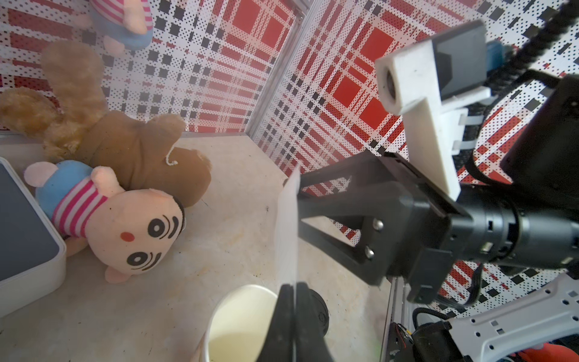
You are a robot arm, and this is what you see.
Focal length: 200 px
Can you tell how far pixel (x=278, y=113) is from the camera in m? Answer in JSON. Answer: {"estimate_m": 0.831}
Can you tell how far pixel (x=320, y=153) is from the camera in m? Answer in JSON. Answer: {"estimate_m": 0.768}
Can you tell how far pixel (x=94, y=72) is from the camera in m? Answer in JSON. Answer: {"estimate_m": 0.317}
Can you tell how far pixel (x=117, y=93) is from the camera in m? Answer in JSON. Answer: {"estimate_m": 0.476}
Can you tell how far pixel (x=491, y=208) is from the camera in m? Answer in JSON. Answer: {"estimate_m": 0.134}
Can you tell how far pixel (x=425, y=274) is from the camera in m? Answer in JSON. Answer: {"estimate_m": 0.122}
